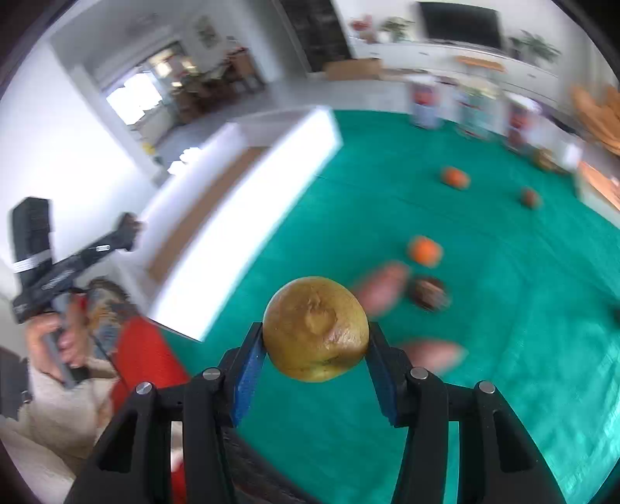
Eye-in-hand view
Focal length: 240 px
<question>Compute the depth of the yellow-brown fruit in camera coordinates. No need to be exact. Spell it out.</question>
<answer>Ninety-one millimetres.</answer>
